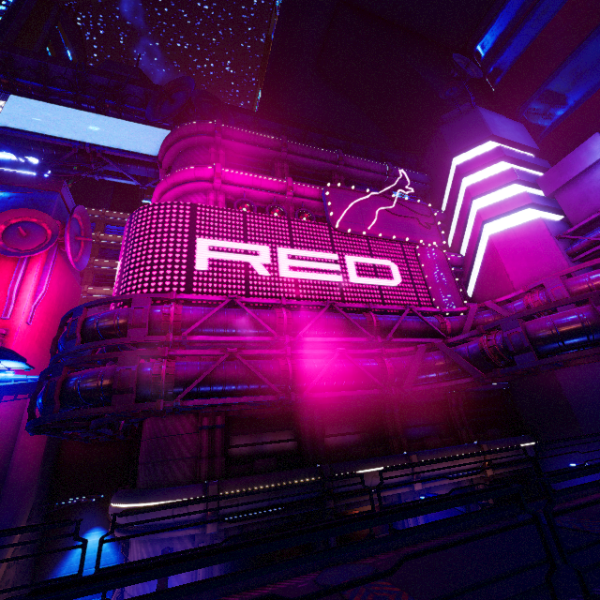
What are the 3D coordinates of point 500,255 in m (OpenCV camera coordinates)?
(14.69, -3.27, 22.02)

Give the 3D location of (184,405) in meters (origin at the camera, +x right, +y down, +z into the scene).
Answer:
(-4.25, 3.87, 11.01)

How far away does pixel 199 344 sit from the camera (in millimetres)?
13297

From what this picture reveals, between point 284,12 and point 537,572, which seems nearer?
point 537,572

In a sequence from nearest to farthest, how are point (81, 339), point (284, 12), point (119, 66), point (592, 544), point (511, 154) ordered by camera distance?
point (592, 544) → point (81, 339) → point (511, 154) → point (284, 12) → point (119, 66)

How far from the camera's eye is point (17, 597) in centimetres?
198

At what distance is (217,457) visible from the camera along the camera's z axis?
13523 millimetres

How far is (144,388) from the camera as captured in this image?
1111cm

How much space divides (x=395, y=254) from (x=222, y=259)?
12.0m

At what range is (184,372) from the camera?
11.6m

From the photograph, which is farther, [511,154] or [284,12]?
[284,12]

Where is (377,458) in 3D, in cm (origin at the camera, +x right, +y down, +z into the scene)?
(393, 808, 1526)

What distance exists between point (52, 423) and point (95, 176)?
80.5 feet

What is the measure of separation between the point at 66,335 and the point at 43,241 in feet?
44.4

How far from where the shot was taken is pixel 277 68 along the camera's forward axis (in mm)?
49688

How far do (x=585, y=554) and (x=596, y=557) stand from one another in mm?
162

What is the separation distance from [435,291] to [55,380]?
21.1 metres

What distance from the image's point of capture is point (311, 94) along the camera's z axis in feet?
167

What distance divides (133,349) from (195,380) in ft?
11.3

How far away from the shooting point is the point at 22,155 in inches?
1032

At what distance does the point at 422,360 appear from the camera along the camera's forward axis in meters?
15.1

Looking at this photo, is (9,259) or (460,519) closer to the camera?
(460,519)

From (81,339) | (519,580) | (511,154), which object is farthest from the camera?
(511,154)
